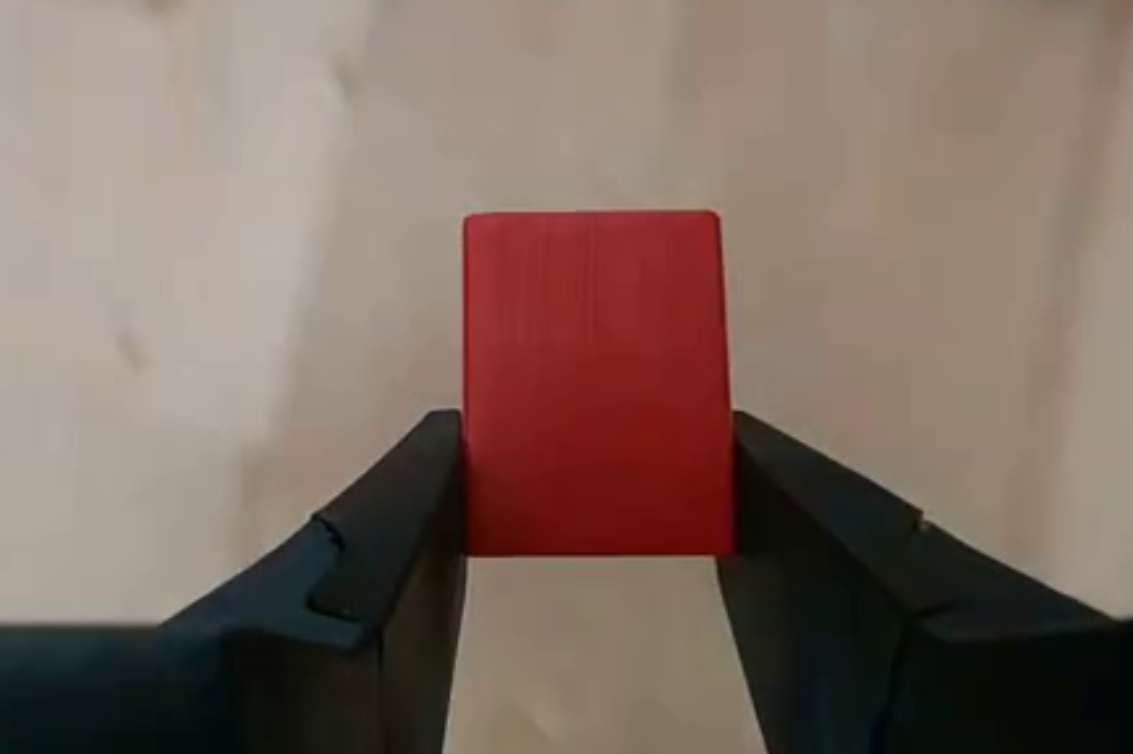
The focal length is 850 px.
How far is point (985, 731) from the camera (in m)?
0.05
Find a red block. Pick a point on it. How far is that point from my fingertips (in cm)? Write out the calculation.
Where the fingertips would meet: pixel (577, 470), depth ≈ 11.0 cm
Red block: pixel (592, 286), depth ≈ 9.1 cm
Ahead = object depth - fingertip depth = 9.1 - 11.0 = -1.9 cm
Right of the fingertips ≈ 0.0 cm
Down from the fingertips ≈ -2.3 cm
Straight-line distance = √(ahead² + right² + down²) = √((-1.9)² + 0.0² + (-2.3)²) = 3.0 cm
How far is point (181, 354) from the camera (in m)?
0.20
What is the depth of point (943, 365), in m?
0.21
